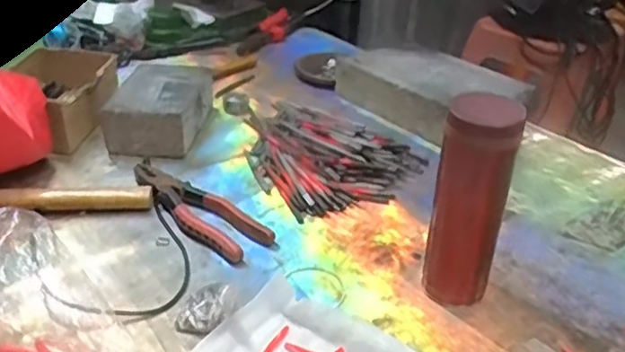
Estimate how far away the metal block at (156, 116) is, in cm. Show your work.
Edge pixels: (100, 110), (210, 110)
Physical size parallel to the image plane ≈ 14.2 cm
Size in pixels = 210 − 100 = 110 px
Focal length ≈ 650 px
Depth = focal length × physical size ÷ size in pixels = 650 × 14.2 ÷ 110 = 83.9 cm
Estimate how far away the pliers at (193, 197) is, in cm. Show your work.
Edge pixels: (142, 162), (270, 246)
Physical size parallel to the image plane ≈ 16.4 cm
Size in pixels = √((270 − 142)² + (246 − 162)²) = 153 px
Depth = focal length × physical size ÷ size in pixels = 650 × 16.4 ÷ 153 = 69.7 cm
